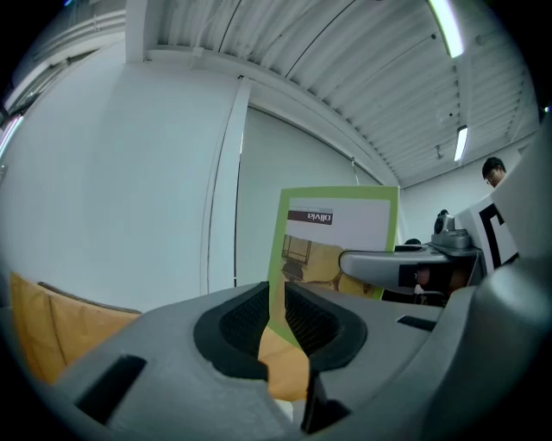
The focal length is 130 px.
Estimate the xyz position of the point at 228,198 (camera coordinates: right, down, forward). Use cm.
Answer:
(-20.3, -8.8, 52.7)

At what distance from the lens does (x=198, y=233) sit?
0.460 meters

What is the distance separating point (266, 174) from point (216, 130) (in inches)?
17.10

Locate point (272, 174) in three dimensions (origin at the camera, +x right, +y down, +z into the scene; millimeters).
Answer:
(-31, -336, 939)

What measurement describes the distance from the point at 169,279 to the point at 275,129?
1.359 metres

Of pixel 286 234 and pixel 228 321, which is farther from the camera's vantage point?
pixel 286 234

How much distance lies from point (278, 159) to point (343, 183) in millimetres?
949

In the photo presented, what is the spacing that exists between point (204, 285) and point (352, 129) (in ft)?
7.815

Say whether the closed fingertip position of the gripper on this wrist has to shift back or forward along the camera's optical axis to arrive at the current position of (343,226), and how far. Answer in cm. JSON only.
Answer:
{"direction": "forward", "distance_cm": 2.3}

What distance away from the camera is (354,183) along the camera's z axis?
1.688 metres

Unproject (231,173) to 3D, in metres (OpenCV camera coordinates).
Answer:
(-0.209, -0.211, 0.561)

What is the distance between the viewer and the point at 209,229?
1.542ft

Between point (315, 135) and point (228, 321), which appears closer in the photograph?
point (228, 321)

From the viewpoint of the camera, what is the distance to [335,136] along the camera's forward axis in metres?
1.506

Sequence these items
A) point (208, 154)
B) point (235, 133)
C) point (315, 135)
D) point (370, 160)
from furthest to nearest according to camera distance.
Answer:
point (370, 160)
point (315, 135)
point (235, 133)
point (208, 154)

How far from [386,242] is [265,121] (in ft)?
4.497

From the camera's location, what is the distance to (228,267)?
456 millimetres

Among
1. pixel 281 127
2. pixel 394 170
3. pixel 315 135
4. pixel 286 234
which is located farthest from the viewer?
pixel 394 170

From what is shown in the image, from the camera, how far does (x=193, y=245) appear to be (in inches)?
17.32

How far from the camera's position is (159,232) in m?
0.385

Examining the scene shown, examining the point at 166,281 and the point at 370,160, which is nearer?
the point at 166,281

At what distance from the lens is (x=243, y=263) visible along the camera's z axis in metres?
0.667

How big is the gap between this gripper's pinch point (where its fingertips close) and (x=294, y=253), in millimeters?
59

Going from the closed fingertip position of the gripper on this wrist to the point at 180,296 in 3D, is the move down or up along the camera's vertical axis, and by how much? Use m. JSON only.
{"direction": "down", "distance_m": 0.226}

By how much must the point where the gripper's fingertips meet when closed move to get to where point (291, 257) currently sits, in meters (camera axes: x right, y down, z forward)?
(0.012, -0.003, 0.058)

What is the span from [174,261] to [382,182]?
3.658 m

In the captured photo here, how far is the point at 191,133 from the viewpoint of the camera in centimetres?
52.7
